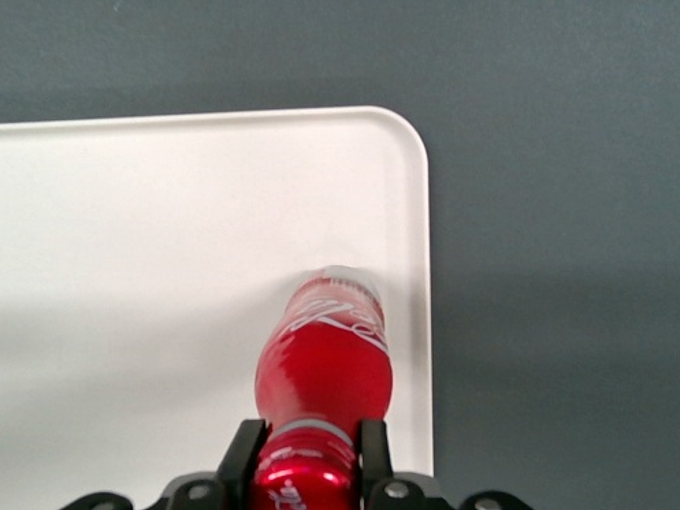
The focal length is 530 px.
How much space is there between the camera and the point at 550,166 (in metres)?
0.33

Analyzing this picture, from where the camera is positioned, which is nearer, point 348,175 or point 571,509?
point 348,175

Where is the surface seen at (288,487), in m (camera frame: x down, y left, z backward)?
(0.054, 0.012, -0.121)

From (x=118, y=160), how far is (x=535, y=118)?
0.25 meters

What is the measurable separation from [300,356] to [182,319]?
0.559ft

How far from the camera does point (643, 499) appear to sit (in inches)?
14.26

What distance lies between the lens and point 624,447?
35.6 cm

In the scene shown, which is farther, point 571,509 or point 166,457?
point 571,509

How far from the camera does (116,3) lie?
301mm

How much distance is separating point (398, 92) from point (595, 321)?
0.19 m

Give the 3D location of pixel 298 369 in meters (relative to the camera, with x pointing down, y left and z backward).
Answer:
(0.038, 0.013, -0.172)

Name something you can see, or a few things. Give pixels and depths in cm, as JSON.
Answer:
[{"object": "pale pinkish-beige tray", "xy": [101, 294], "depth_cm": 32.2}, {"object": "coke bottle", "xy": [323, 365], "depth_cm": 17.3}, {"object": "red cap", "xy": [305, 506], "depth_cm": 12.2}]

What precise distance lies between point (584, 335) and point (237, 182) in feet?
0.80

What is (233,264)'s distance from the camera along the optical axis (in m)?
0.32

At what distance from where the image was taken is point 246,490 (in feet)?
0.42

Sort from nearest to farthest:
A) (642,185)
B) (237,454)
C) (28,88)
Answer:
(237,454) < (28,88) < (642,185)

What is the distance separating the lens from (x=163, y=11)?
0.993 ft

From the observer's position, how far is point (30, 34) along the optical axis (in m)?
0.30
